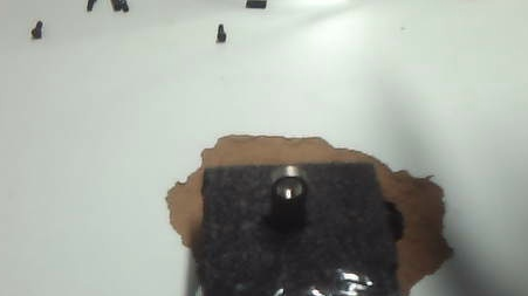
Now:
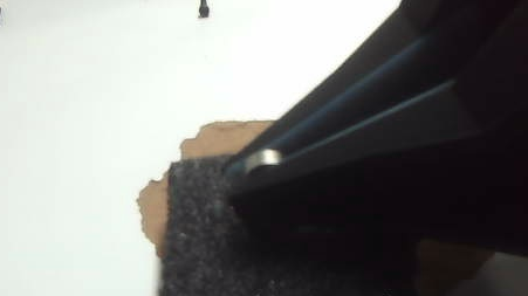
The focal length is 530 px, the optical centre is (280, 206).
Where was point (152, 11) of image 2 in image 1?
[177, 33]
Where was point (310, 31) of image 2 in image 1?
[313, 59]
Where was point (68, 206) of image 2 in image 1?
[108, 200]
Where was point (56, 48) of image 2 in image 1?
[93, 62]
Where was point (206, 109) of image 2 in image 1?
[223, 122]
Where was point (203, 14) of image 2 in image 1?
[220, 39]
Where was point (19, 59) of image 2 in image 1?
[61, 70]
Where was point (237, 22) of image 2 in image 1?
[250, 48]
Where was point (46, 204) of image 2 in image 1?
[89, 197]
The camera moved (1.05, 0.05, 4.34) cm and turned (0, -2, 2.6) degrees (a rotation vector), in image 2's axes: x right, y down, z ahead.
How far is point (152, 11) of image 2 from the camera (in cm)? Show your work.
Same point in image 1: (177, 33)
Lens distortion: small
Corrected for the turn = (177, 33) rotated by (0, 2, -2.6) degrees = (188, 39)
Parallax in x = 188 − 152 = 36 px
Pixels from centre = 188 − 280 = -92 px
Depth = (focal length × move right − pixels from centre × move ahead) / parallax = (530 × 1.05 − (-92) × 4.34) / 36 = (556.5 − (-399.28)) / 36 = 955.78 / 36 = 26.5 cm
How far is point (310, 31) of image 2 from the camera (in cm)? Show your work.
Same point in image 1: (313, 59)
Lens distortion: small
Corrected for the turn = (313, 59) rotated by (0, 2, -2.6) degrees = (325, 57)
Parallax in y = 57 − 31 = 26 px
Pixels from centre = 57 − 206 = -149 px
Depth = (focal length × move down − pixels from centre × move ahead) / parallax = (530 × 0.05 − (-149) × 4.34) / 26 = (26.5 − (-646.66)) / 26 = 673.16 / 26 = 25.9 cm
